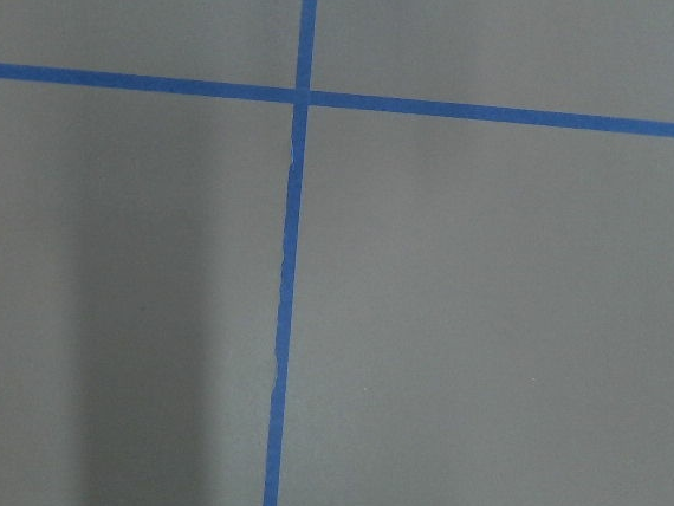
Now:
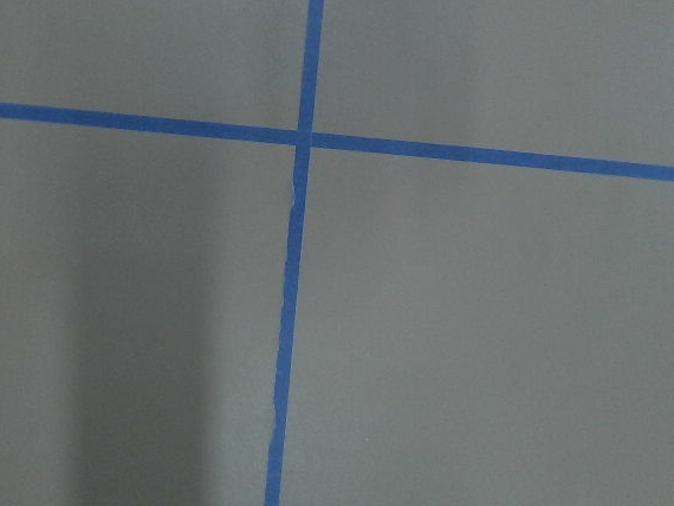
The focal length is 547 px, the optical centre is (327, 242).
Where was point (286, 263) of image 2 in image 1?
[286, 220]
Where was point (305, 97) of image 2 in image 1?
[303, 55]
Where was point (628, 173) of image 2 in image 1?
[623, 129]
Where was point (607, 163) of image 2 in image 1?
[602, 119]
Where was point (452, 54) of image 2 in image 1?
[448, 12]
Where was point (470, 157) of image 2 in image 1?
[466, 114]
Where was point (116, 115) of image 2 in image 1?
[117, 75]
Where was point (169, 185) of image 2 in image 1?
[170, 143]
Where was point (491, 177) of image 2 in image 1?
[487, 134]
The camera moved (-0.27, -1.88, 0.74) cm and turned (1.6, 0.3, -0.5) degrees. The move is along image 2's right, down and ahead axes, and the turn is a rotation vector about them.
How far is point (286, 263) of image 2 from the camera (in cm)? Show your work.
In image 1: (286, 220)
Lens distortion: small
Without the rotation = (286, 220) rotated by (-1.6, -0.3, 0.5) degrees = (283, 235)
Disparity in y = 235 - 263 = -28 px
Pixels from centre = 235 - 242 = -7 px
Depth = (focal length × move down - pixels from centre × move ahead) / disparity = (547 × (-1.88) - (-7) × 0.74) / (-28) = (-1028.36 - (-5.18)) / (-28) = -1023.18 / (-28) = 36.5 cm
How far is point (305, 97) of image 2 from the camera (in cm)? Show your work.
In image 1: (303, 55)
Lens distortion: small
Without the rotation = (303, 55) rotated by (-1.6, -0.3, 0.5) degrees = (302, 72)
Disparity in y = 72 - 97 = -25 px
Pixels from centre = 72 - 242 = -170 px
Depth = (focal length × move down - pixels from centre × move ahead) / disparity = (547 × (-1.88) - (-170) × 0.74) / (-25) = (-1028.36 - (-125.8)) / (-25) = -902.56 / (-25) = 36.1 cm
